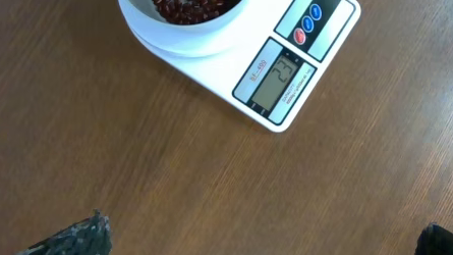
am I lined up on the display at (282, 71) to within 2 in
Yep.

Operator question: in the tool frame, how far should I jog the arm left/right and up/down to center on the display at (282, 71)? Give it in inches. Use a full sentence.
To center the display at (282, 71) on the tool axis, the gripper moves 0.5 in to the right and 0.9 in down.

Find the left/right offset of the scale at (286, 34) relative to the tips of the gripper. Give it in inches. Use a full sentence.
The lateral offset of the scale at (286, 34) from the gripper fingertips is 0.7 in to the right.

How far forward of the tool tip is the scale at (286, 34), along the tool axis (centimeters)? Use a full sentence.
The approach depth from the fingertips to the scale at (286, 34) is about 25.2 cm.

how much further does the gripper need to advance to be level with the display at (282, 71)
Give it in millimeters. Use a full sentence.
The forward offset of the display at (282, 71) from the gripper's fingertips along the approach axis is 234 mm.

